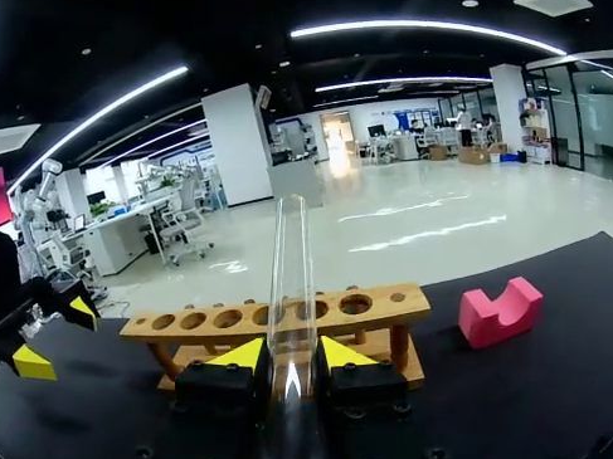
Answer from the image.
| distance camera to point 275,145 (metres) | 5.33 |
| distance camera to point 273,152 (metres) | 5.13 |
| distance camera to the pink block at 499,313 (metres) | 0.19 |
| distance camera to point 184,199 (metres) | 3.08 |
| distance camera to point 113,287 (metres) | 2.51 |
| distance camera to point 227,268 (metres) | 2.50 |
